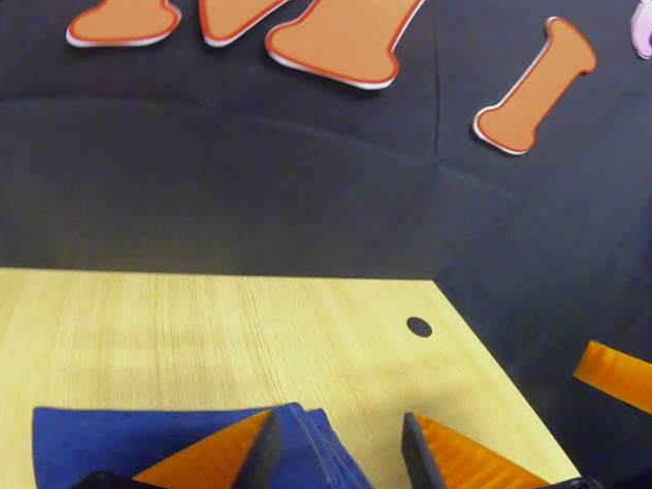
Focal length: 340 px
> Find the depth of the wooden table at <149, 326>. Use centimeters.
I'd say 43.1 cm.
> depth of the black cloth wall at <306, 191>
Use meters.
Its depth is about 0.485 m.
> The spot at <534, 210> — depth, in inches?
It's 24.1 in away.
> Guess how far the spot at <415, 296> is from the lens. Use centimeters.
73.0 cm from the camera.
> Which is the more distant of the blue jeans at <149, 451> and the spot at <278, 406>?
It's the spot at <278, 406>.
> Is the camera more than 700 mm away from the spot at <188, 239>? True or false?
false
